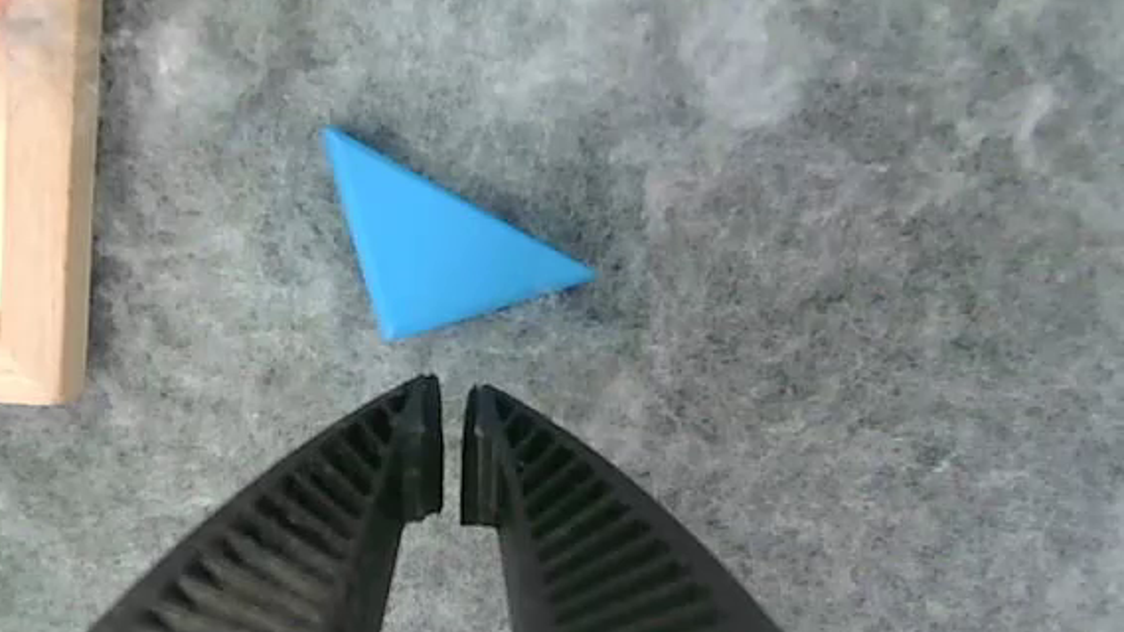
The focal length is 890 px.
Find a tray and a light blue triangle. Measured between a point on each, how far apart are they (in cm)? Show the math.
Tray: at (60, 188), depth ~ 13.2 cm
Light blue triangle: at (437, 261), depth ~ 13.6 cm
Offset across the image ~ 5.6 cm
Depth offset = 13.6 - 13.2 = 0.4 cm
Distance = sqrt(offset across the image**2 + depth offset**2) = sqrt(5.6**2 + 0.4**2) = 5.6 cm
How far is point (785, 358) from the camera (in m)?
0.150
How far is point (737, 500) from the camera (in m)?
0.154
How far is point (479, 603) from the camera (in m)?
0.154
